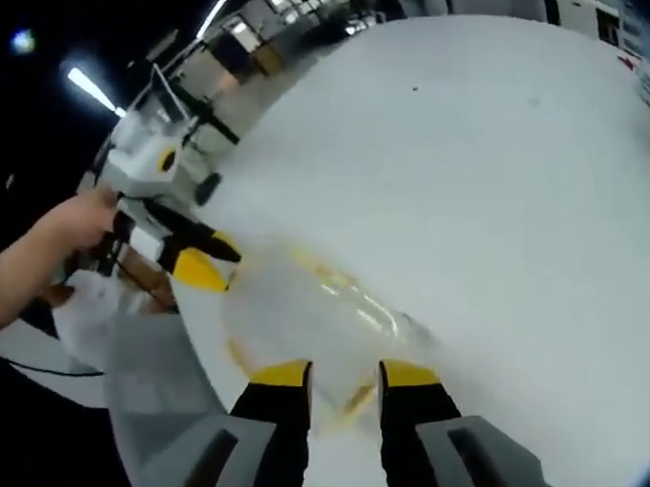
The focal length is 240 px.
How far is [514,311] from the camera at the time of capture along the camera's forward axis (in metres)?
0.15

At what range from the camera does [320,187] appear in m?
0.35

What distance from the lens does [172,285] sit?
0.50 metres

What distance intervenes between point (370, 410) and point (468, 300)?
0.13 meters

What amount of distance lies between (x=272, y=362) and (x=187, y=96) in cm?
86.4

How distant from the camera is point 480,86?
274mm

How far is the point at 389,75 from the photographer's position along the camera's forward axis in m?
0.42

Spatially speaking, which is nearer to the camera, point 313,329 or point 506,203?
point 506,203

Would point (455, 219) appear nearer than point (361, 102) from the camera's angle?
Yes

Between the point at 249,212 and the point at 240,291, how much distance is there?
153mm

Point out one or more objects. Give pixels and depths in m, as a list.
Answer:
- container (305, 313): 0.266 m

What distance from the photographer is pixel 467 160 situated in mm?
237

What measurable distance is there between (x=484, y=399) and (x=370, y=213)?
229 millimetres

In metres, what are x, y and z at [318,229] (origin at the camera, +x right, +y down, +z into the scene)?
(-0.009, -0.018, 0.312)

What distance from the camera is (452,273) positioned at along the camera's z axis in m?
0.20

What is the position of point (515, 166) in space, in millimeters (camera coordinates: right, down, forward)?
(209, -87, 198)

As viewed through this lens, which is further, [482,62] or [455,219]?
[482,62]

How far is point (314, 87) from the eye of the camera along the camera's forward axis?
1.900 ft
